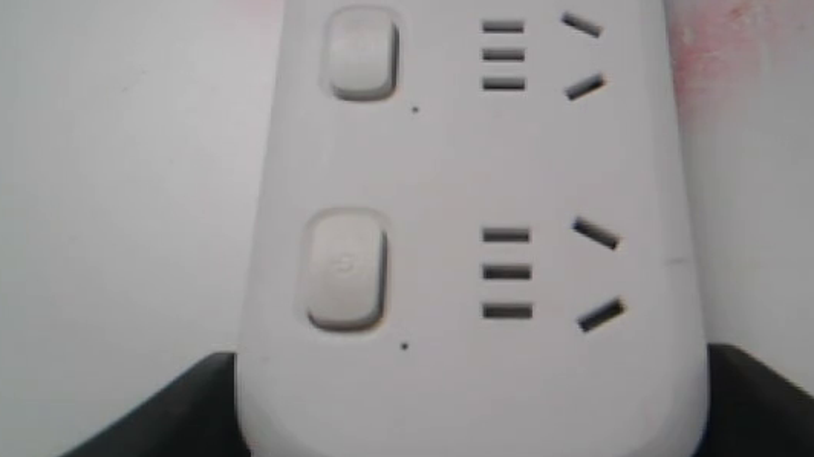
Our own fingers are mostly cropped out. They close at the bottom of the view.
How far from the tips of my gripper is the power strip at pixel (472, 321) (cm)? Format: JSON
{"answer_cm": 2.5}
